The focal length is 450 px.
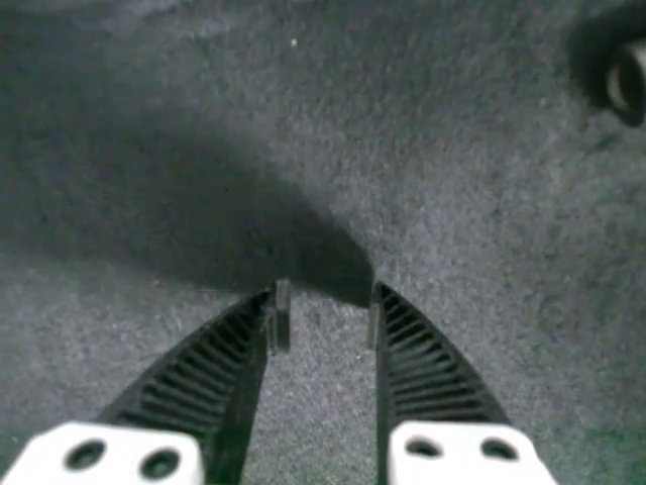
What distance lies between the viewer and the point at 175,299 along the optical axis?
13.3 centimetres

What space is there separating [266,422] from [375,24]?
0.396 ft

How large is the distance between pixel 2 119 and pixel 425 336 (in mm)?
119

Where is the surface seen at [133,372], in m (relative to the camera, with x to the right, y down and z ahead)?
(-0.060, 0.040, 0.143)

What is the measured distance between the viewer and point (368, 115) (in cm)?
11.2

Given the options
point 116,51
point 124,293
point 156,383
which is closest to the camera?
point 156,383

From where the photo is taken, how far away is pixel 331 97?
0.111 meters

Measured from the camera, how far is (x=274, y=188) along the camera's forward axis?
12.0cm

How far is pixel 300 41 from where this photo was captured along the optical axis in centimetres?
10.8

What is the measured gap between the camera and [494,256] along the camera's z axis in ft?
0.404

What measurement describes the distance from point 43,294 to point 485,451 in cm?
12.5

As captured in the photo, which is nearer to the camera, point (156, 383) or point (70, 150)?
point (156, 383)

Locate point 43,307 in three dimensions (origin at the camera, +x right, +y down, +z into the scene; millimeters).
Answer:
(-83, 19, 136)

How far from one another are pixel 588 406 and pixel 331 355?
3.15 inches

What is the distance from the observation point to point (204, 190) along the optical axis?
12.1cm

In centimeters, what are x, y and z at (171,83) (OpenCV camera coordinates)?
(-3.7, -3.9, 11.2)

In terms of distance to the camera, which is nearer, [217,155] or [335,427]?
[217,155]

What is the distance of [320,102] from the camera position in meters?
0.112

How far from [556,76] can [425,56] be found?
3.1 cm

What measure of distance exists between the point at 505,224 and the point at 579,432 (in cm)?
7.5

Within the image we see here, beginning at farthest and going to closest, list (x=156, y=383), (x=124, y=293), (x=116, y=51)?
(x=124, y=293), (x=116, y=51), (x=156, y=383)

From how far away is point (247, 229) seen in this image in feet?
0.407
